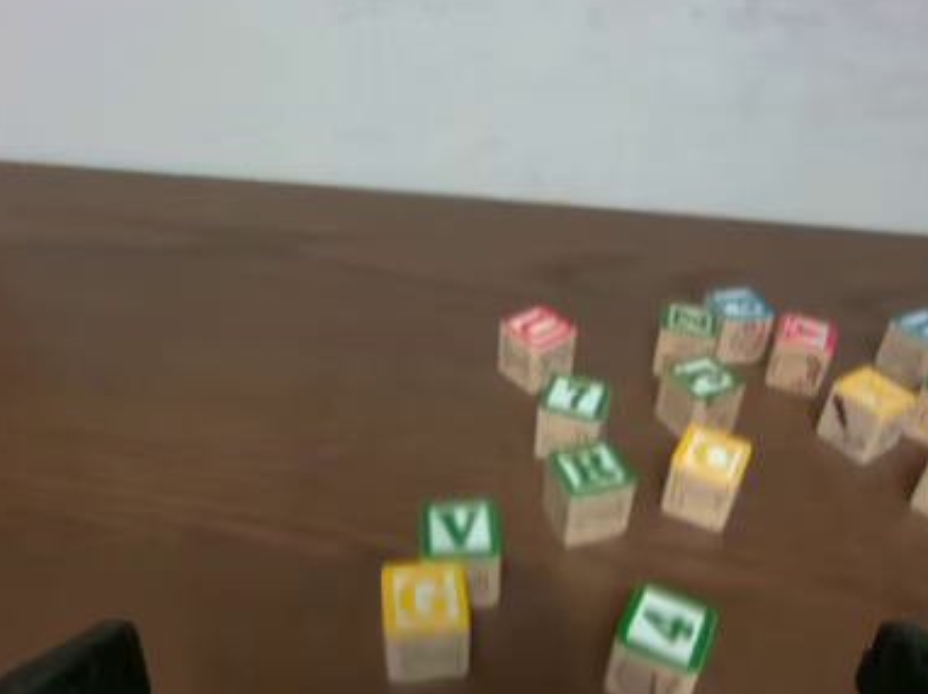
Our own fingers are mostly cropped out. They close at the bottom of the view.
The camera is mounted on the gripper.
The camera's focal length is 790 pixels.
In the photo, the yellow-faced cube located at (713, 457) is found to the right of the gripper.
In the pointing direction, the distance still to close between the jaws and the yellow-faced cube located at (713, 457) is 22.7 cm.
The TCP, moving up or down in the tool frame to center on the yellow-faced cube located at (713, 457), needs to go 10.9 cm down.
